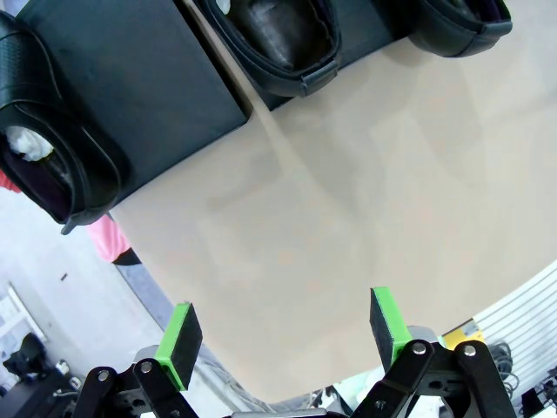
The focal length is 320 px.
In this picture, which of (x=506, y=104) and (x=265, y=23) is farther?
(x=506, y=104)

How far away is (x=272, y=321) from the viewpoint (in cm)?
40.3

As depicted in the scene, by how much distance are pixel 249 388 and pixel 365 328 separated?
210 millimetres

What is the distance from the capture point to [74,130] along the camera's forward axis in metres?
0.230

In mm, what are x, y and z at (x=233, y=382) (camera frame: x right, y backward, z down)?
(-273, -1647, 978)

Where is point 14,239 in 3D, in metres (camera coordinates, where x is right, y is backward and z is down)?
(-1.727, -1.519, 0.159)

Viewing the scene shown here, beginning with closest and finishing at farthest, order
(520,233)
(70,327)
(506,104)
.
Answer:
(506,104), (520,233), (70,327)

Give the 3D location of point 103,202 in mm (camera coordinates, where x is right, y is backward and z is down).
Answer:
(-152, -241, -10)

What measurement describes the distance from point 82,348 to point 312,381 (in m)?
2.003

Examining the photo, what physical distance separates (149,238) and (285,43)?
292mm

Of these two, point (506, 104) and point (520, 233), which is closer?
point (506, 104)

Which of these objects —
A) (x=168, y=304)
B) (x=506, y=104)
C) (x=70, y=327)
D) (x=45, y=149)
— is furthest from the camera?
(x=70, y=327)

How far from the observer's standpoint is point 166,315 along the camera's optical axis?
1.478 m

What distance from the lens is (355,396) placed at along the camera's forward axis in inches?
23.06

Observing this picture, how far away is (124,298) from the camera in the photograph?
1531mm

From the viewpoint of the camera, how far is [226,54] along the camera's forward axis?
11.57 inches

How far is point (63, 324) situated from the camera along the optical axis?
166.8cm

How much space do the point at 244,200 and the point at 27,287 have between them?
217.3 cm

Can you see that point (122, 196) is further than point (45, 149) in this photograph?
Yes

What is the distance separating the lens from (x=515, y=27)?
0.872 ft

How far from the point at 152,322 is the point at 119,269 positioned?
1.136 feet

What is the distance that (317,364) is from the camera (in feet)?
1.376

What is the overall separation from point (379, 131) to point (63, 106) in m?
0.327
